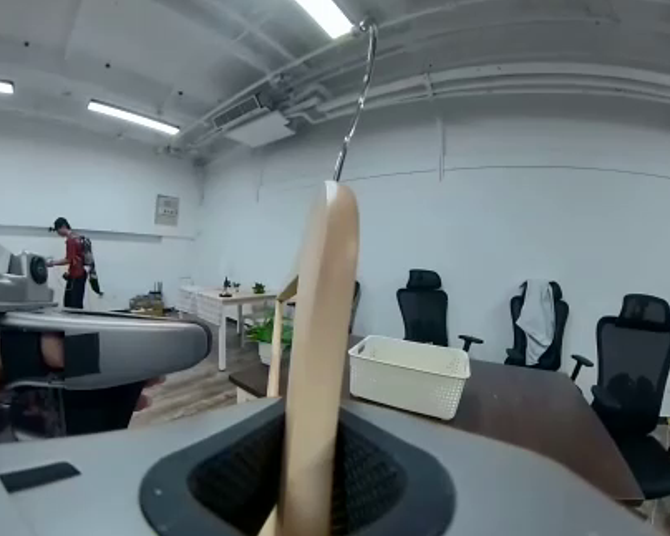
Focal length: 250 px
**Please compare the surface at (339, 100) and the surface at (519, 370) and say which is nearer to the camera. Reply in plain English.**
It's the surface at (519, 370).

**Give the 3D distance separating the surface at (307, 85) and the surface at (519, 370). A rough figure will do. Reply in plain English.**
It's about 3.2 m.

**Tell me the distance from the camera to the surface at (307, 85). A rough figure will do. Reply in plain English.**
Roughly 2.5 m from the viewpoint.

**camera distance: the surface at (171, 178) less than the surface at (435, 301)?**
No.

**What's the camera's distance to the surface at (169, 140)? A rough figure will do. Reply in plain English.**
Roughly 3.6 m from the viewpoint.

